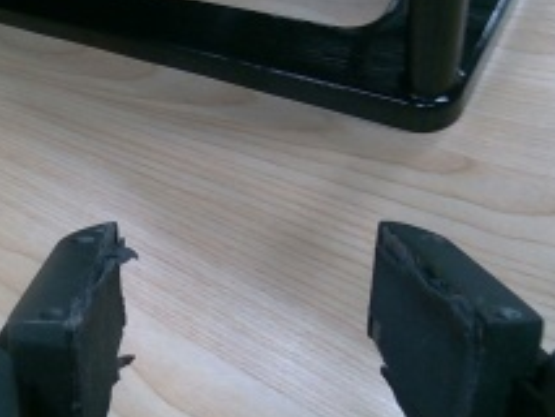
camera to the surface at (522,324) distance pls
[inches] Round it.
3in.

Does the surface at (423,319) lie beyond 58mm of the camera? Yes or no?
Yes.

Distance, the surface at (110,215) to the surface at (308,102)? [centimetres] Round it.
9cm.

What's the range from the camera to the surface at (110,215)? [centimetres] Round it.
21cm.

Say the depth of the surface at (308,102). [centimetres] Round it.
22cm.

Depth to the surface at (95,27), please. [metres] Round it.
0.25m.

